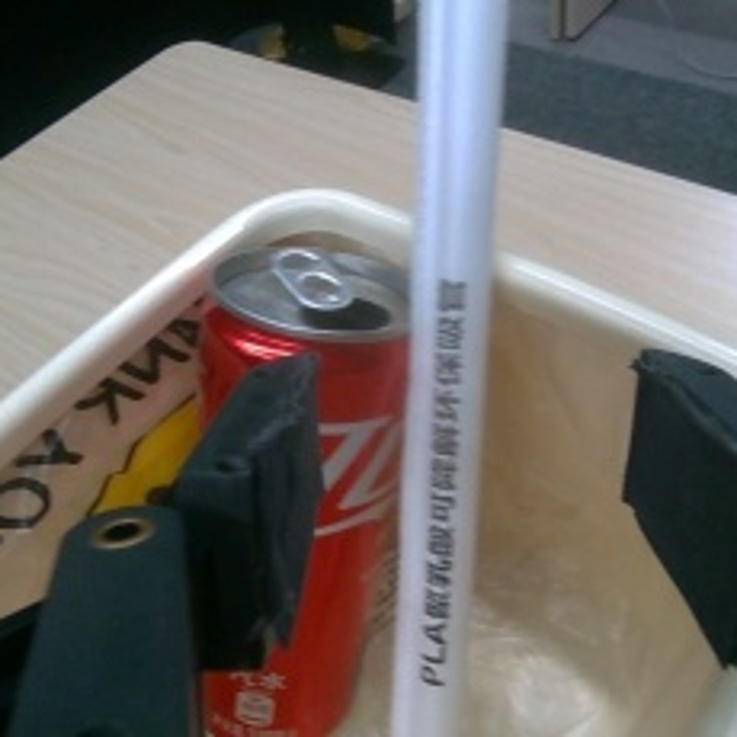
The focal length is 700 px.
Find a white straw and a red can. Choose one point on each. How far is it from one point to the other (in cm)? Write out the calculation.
White straw: pixel (443, 386), depth ≈ 15.5 cm
Red can: pixel (302, 299), depth ≈ 16.1 cm
Gap across the image ≈ 3.8 cm
Depth gap = 16.1 - 15.5 = 0.6 cm
Straight-line distance = √(gap across the image² + depth gap²) = √(3.8² + 0.6²) = 3.8 cm
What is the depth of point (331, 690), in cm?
18.6
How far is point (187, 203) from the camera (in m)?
0.434
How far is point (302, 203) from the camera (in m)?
0.186
